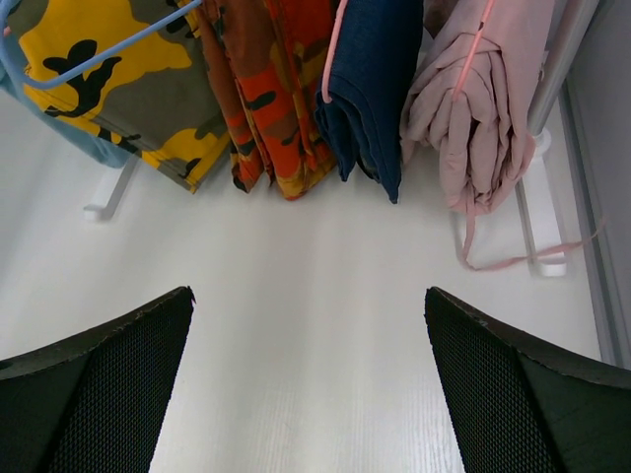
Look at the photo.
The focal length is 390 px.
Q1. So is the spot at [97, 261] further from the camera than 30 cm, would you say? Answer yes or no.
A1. Yes.

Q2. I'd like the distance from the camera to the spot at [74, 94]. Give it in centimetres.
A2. 31.4 cm.

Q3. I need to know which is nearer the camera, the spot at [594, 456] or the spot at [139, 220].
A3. The spot at [594, 456].

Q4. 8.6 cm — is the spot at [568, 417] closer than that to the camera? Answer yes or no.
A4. Yes.

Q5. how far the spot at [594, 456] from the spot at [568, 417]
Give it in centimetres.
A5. 0.6 cm.

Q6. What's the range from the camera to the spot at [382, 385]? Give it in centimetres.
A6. 42.8 cm.

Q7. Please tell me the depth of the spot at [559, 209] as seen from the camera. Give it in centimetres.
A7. 48.1 cm.

